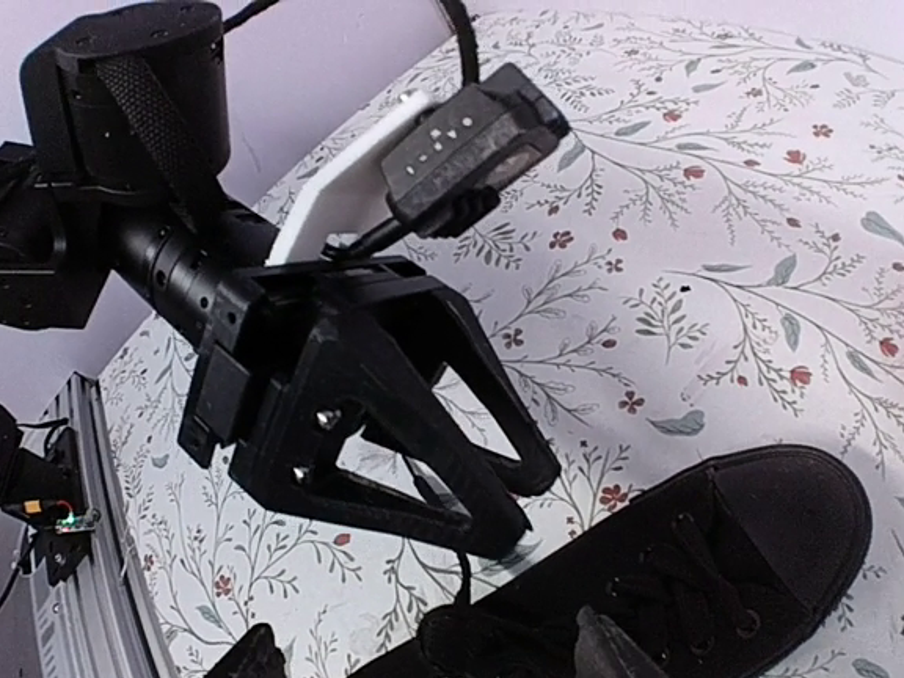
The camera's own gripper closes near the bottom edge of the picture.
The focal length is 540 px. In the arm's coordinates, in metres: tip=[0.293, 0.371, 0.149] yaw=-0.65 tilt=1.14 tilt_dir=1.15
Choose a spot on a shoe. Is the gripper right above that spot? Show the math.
Shoe: pixel (705, 550)
Spot straight below the gripper: (544, 669)
Offset right in the picture ≈ 0.059 m
Offset up in the picture ≈ 0.032 m
Picture right, in the arm's axes = (cos(yaw), sin(yaw)) = (cos(-0.65), sin(-0.65)) = (0.796, -0.605)
Picture up, in the arm's axes = (-sin(yaw), cos(yaw)) = (0.605, 0.796)
Move = offset right × picture right + offset up × picture up = 0.059 × (0.796, -0.605) + 0.032 × (0.605, 0.796) = (0.066, -0.010) m
New position = tip + move = (0.293, 0.371) + (0.066, -0.010) = (0.359, 0.361) m
Length of the move = √(0.066² + (-0.010)²) = 0.067 m
Lined up (within 0.02 m)? 0.067 ≥ 0.02, so no
